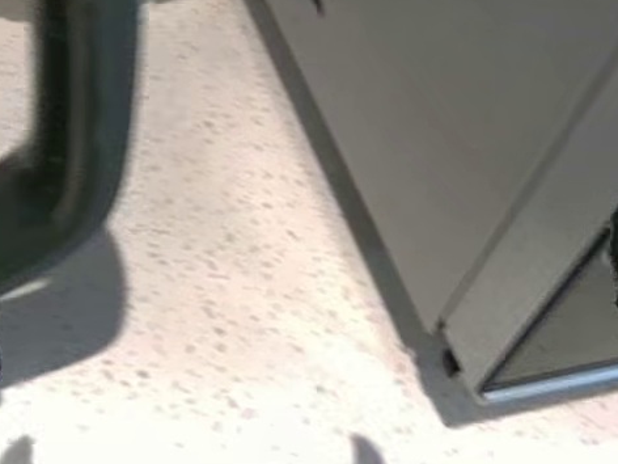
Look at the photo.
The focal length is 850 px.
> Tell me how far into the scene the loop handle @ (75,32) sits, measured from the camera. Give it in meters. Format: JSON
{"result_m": 0.141}
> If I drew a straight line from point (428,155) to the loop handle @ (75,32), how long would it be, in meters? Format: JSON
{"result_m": 0.151}
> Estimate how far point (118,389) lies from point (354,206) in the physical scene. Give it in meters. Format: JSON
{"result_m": 0.128}
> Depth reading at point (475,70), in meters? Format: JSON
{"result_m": 0.243}
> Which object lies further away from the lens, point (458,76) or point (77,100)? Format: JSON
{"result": "point (458,76)"}
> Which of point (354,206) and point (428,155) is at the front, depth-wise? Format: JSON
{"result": "point (428,155)"}
